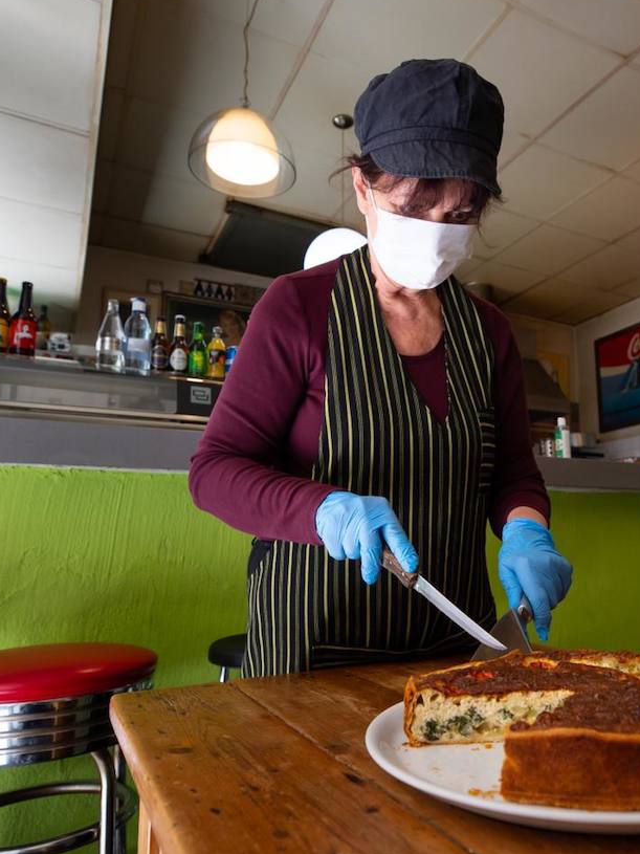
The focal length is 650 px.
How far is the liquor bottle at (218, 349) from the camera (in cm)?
436.3
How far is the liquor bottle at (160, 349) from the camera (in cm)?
430.3
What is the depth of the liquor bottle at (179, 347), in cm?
409.4
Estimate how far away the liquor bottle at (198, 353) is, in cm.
444.1
